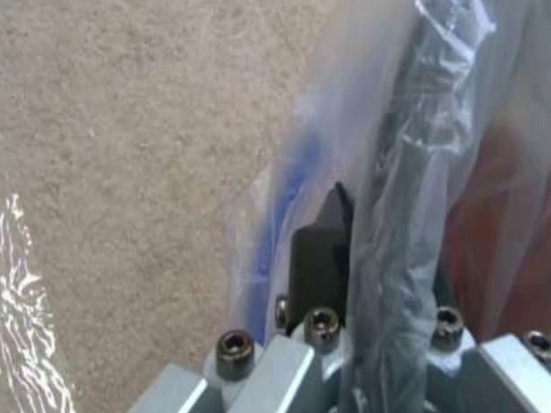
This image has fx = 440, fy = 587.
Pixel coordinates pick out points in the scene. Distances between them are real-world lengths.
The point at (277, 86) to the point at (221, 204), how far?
10.7 cm.

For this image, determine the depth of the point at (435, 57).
9.3 cm.

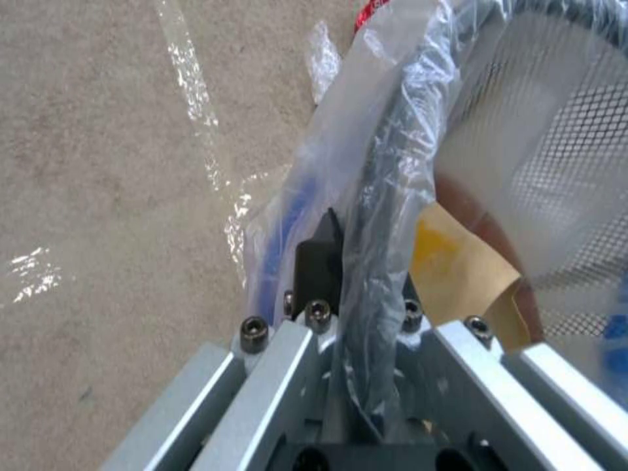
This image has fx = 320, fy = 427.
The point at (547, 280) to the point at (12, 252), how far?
53.7 cm.

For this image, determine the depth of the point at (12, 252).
37.7 cm.

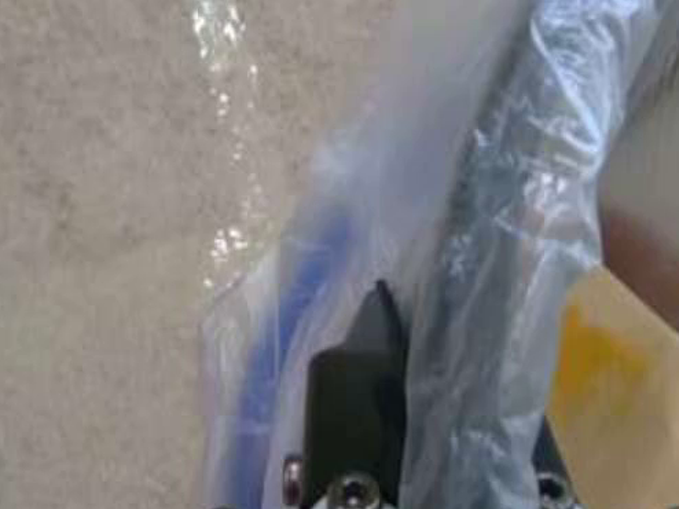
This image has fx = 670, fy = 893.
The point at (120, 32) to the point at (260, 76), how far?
11.0 cm.

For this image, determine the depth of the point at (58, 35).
51.0 cm.

